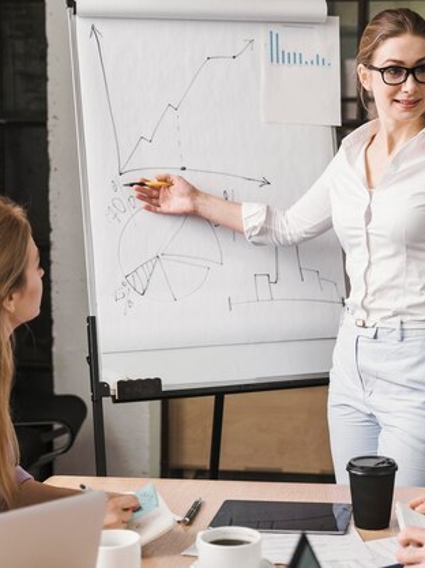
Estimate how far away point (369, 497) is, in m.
1.37
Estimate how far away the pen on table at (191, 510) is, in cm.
141.6
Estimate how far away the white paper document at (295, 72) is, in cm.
228.7
